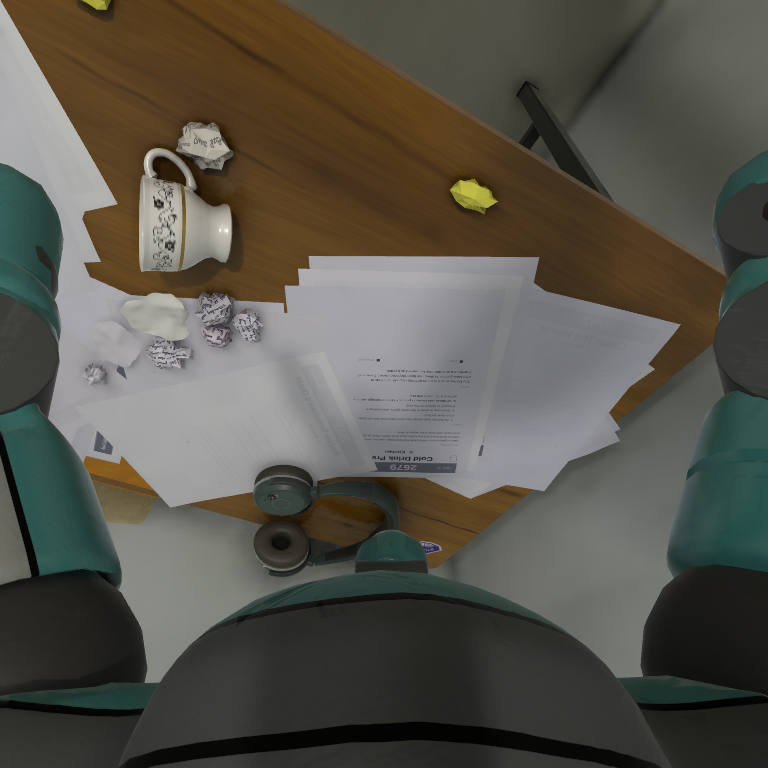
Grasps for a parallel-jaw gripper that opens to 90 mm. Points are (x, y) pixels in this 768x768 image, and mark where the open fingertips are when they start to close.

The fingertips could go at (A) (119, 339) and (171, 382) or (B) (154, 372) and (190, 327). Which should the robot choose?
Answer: B

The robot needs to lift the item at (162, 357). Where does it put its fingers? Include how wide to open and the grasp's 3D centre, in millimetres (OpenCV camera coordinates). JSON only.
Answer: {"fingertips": [[137, 335], [200, 358]], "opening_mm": 64, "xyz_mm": [-218, -37, 572]}

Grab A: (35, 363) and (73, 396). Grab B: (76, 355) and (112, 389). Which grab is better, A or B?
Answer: B

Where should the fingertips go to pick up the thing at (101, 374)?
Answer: [[75, 362], [117, 379]]

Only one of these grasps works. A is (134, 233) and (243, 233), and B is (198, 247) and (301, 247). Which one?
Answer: A

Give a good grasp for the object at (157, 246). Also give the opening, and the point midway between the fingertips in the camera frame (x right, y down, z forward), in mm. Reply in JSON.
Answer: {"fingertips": [[168, 178], [183, 273]], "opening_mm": 81, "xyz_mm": [-162, -121, 439]}

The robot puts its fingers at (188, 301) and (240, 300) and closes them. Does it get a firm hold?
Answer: Yes

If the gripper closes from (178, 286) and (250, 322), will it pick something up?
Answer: No

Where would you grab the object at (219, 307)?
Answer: [[211, 277], [217, 329]]

